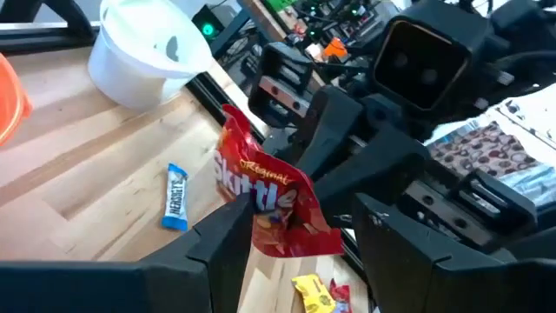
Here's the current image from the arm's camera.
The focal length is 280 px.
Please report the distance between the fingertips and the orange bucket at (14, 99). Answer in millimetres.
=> Approximately 214 millimetres.
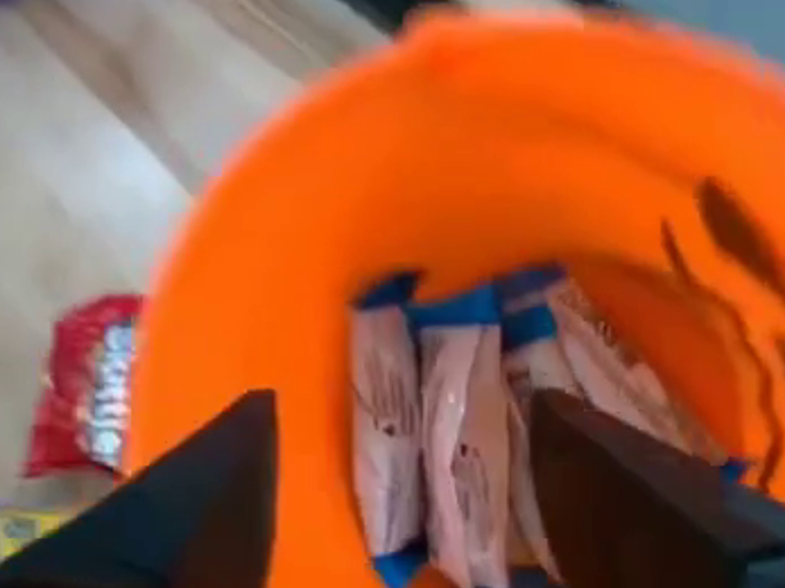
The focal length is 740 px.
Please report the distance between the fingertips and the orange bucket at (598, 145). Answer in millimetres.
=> Approximately 87 millimetres.
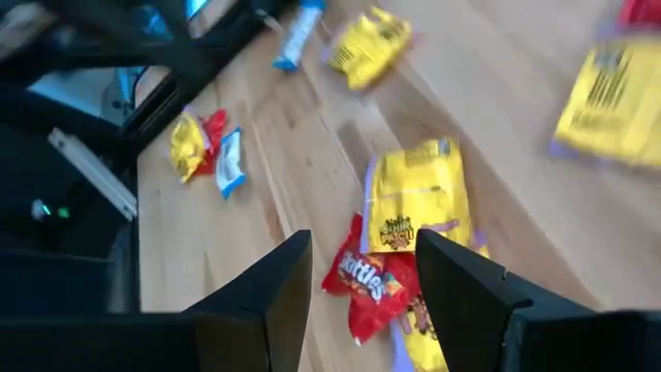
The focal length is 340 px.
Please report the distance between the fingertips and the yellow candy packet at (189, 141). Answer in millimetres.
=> Approximately 377 millimetres.
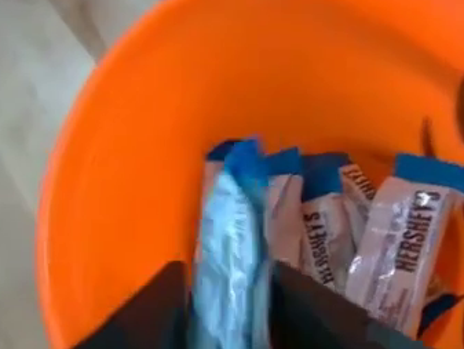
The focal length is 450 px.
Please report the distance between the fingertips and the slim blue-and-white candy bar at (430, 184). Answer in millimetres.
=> Approximately 98 millimetres.
